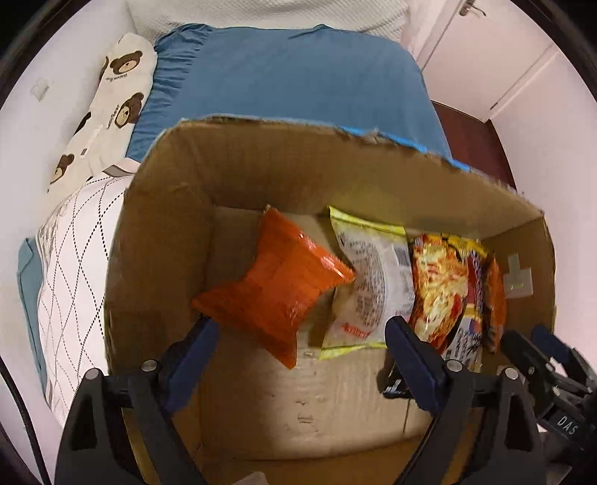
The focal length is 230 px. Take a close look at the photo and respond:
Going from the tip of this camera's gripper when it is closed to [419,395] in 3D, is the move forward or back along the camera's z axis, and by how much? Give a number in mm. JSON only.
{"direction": "back", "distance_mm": 64}

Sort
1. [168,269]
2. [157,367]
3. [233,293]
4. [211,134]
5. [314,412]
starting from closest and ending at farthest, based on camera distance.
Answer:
[157,367] → [211,134] → [168,269] → [233,293] → [314,412]

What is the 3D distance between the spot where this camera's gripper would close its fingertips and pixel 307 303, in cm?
1.5

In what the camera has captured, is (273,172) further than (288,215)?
No

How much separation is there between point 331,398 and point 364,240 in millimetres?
137

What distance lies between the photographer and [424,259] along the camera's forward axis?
0.176 meters

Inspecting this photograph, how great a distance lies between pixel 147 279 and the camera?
0.096 m

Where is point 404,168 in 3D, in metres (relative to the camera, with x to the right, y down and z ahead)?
(0.061, -0.049, 0.116)

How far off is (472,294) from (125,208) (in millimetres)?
256

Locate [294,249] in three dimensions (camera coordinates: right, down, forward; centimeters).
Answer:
(-0.3, -0.3, 15.6)

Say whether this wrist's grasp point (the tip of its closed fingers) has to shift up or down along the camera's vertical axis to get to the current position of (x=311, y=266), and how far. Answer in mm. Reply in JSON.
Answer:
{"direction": "up", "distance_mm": 25}

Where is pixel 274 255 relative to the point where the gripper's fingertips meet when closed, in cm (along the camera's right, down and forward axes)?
(-1.6, -3.3, 1.8)

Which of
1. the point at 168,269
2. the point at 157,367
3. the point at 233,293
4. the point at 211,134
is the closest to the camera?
the point at 157,367

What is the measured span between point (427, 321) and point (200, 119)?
0.674 ft

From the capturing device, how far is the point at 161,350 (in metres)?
0.104

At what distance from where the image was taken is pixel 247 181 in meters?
0.141

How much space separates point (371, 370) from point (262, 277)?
0.428ft

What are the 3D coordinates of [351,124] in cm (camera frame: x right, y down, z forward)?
(16.4, -40.4, 62.3)

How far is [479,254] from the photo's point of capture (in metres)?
0.182

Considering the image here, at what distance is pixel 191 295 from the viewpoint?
5.79 inches

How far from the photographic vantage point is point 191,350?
8.0cm

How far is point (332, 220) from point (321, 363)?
0.116 meters

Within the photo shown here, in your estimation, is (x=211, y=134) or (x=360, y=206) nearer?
(x=211, y=134)

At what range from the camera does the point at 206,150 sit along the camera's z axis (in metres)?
0.105

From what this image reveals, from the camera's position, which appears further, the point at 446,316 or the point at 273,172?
the point at 446,316

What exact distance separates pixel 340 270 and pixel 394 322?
0.068m

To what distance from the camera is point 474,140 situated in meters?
1.212
